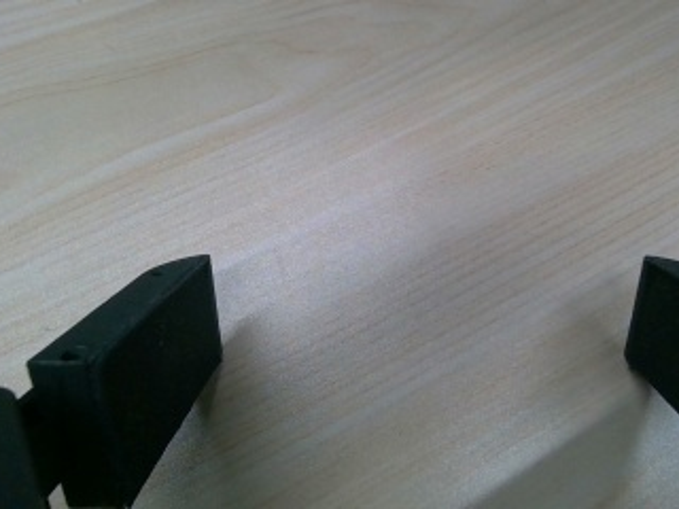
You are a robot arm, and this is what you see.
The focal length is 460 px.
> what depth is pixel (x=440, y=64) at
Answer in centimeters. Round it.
15 centimeters.
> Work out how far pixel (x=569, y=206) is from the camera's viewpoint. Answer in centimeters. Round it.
12 centimeters.
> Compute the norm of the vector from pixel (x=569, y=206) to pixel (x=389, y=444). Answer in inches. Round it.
3 inches.
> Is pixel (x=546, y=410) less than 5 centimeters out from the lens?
Nope.
